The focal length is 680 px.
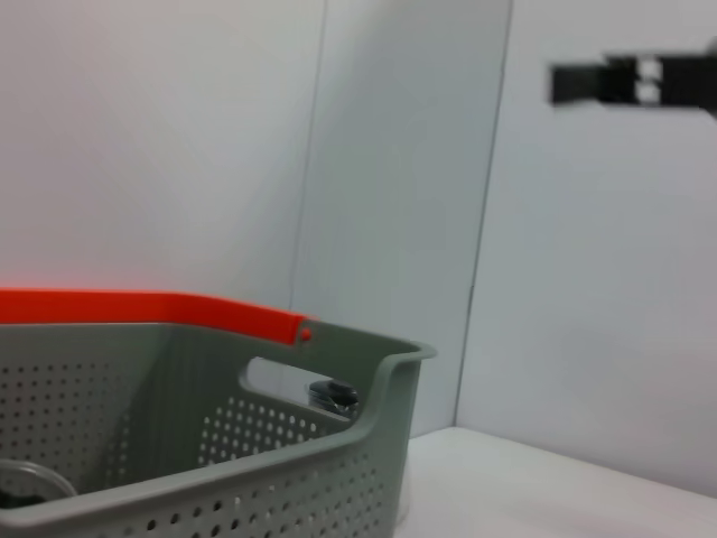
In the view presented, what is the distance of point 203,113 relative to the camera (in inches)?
21.79

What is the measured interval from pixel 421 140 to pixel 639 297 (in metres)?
0.338

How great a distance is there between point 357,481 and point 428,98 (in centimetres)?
57.2

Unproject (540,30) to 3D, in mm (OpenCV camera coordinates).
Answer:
(258, -331, 939)

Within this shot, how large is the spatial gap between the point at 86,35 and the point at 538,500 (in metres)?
0.606

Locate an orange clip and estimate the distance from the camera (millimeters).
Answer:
[145, 306], 520 millimeters

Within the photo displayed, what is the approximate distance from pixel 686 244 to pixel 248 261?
54.6 cm

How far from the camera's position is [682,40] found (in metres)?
0.844

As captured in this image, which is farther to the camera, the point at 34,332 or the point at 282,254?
the point at 282,254

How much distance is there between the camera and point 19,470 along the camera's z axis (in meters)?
0.402

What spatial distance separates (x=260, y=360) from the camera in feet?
2.143

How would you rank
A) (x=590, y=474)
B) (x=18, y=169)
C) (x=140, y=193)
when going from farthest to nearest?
(x=590, y=474) → (x=140, y=193) → (x=18, y=169)

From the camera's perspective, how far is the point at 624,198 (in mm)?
875

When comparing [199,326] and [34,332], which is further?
[199,326]

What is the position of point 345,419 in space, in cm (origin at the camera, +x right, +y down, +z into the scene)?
(-0.4, 10.0, 46.8)

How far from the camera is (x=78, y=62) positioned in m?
0.466

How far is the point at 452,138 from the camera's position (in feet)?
2.890

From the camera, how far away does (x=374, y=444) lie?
0.363 metres
